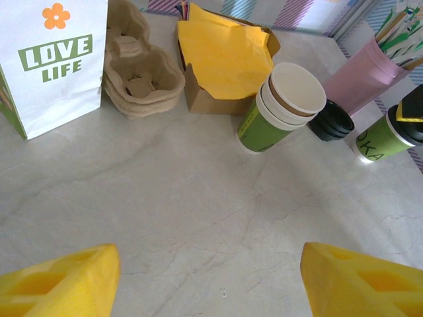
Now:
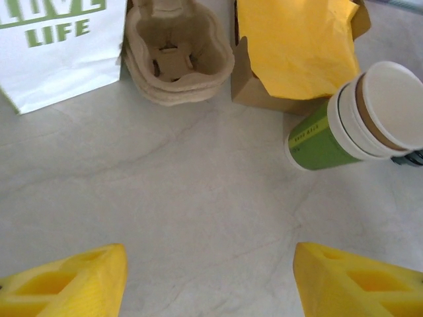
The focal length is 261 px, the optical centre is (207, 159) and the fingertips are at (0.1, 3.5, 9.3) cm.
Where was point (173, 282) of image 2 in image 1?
[169, 248]
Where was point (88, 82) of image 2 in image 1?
[78, 109]
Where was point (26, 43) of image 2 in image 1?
[41, 80]
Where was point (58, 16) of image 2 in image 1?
[63, 59]
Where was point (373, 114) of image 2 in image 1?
[282, 96]
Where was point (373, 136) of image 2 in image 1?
[287, 110]
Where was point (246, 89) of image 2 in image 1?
[198, 100]
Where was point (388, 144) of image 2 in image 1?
[300, 114]
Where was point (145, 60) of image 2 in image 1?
[121, 85]
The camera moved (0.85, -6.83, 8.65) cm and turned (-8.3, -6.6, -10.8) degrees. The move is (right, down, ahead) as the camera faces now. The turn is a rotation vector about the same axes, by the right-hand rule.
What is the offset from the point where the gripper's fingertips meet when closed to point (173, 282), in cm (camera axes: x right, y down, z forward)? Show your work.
Match in image 1: (169, 248)
Lens distortion: small
Without the rotation = (169, 248) rotated by (8.3, 6.6, 10.8) degrees = (188, 201)
Shift in y = 201 - 282 = -81 px
Pixels from centre = 201 - 159 = 42 px
Depth = (focal length * move down - pixels from centre * move ahead) / shift = (261 * (-6.83) - 42 * 8.65) / (-81) = (-1782.63 - 363.3) / (-81) = -2145.93 / (-81) = 26.5 cm
Right of the camera: about -3.5 cm
Down from the camera: about 12.6 cm
From the fingertips = (right, down, depth) - fingertips = (-3.5, 12.6, 26.5) - (0.1, 3.5, 9.3) = (-3.6, 9.1, 17.2) cm
Between the fingers? no
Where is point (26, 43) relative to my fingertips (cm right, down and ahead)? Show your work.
Match in image 1: (41, 80)
Lens distortion: small
Without the rotation = (41, 80) rotated by (8.3, 6.6, 10.8) degrees = (92, 15)
Shift in x = 92 - 26 = 66 px
Pixels from centre = 92 - 207 = -115 px
Depth = (focal length * move right - pixels from centre * move ahead) / shift = (261 * 0.85 - (-115) * 8.65) / 66 = (221.85 - (-994.75)) / 66 = 1216.6 / 66 = 18.4 cm
Right of the camera: about -12.9 cm
Down from the camera: about -8.3 cm
From the fingertips = (right, down, depth) - fingertips = (-12.9, -8.3, 18.4) - (0.1, 3.5, 9.3) = (-13.0, -11.8, 9.1) cm
Between the fingers? no
